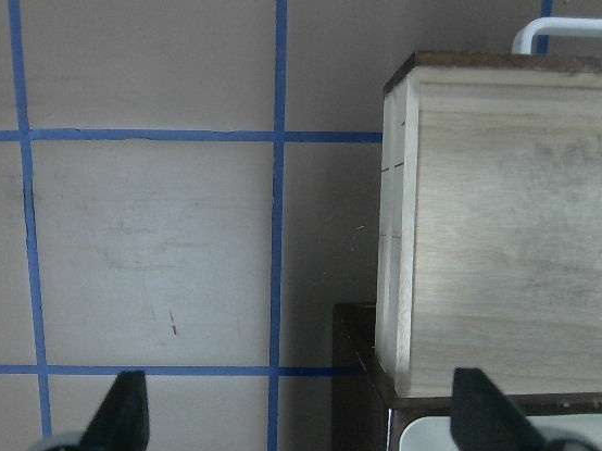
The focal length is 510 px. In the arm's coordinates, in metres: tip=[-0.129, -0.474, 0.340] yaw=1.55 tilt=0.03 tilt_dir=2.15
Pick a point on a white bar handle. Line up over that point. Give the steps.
White bar handle: pixel (562, 26)
Spot straight below the gripper: (274, 224)
Offset right in the image ≈ 0.190 m
Offset up in the image ≈ 0.148 m
Image right, in the arm's axes = (cos(yaw), sin(yaw)) = (cos(1.55), sin(1.55)) = (0.021, 1.000)
Image up, in the arm's axes = (-sin(yaw), cos(yaw)) = (-1.000, 0.021)
Move = offset right * image right + offset up * image up = 0.190 * (0.021, 1.000) + 0.148 * (-1.000, 0.021) = (-0.144, 0.193) m
Goal = tip + move = (-0.129, -0.474) + (-0.144, 0.193) = (-0.273, -0.281) m
Length of the move = sqrt((-0.144)^2 + 0.193^2) = 0.241 m
Lined up before moving (within 0.02 m)? 0.241 >= 0.02, so no
